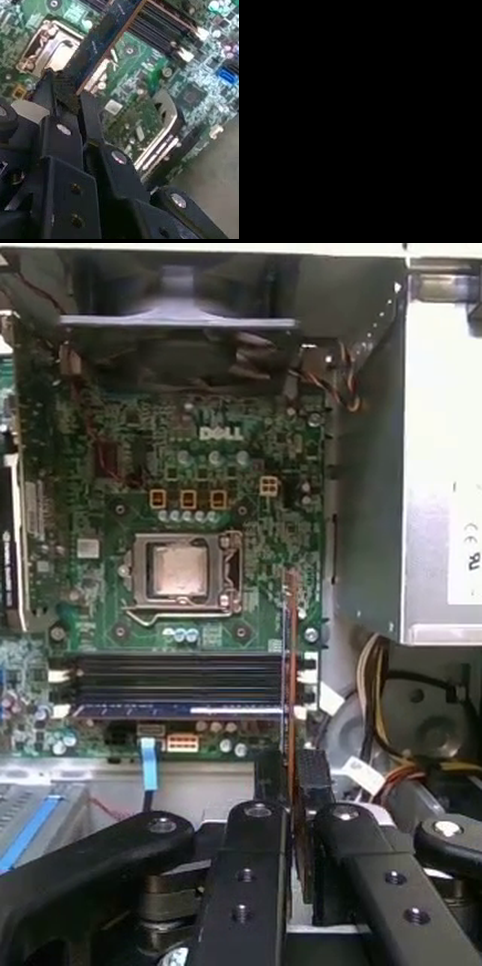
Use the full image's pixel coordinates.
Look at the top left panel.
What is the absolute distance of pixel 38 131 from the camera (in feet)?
0.390

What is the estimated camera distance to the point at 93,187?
98 millimetres

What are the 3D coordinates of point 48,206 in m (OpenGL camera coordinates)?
(-0.014, -0.017, -0.082)

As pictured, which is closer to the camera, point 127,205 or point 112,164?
point 127,205

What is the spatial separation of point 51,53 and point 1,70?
4.7 centimetres

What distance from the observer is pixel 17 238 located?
0.080 meters

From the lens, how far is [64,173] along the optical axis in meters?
0.096

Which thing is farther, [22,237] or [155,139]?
[155,139]

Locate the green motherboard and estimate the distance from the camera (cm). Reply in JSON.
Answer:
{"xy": [32, 21], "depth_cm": 35.0}

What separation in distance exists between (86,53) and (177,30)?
0.215 m

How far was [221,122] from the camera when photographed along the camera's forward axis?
16.58 inches

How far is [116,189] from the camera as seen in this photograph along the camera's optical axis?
4.23 inches

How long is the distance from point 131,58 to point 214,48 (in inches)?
2.74

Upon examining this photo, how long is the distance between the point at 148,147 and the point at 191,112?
89 mm

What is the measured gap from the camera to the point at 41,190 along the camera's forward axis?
3.49 inches

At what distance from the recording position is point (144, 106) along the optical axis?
372 millimetres

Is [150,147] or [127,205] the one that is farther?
[150,147]

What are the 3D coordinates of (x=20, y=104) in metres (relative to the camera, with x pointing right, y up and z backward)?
(-0.030, 0.005, -0.130)
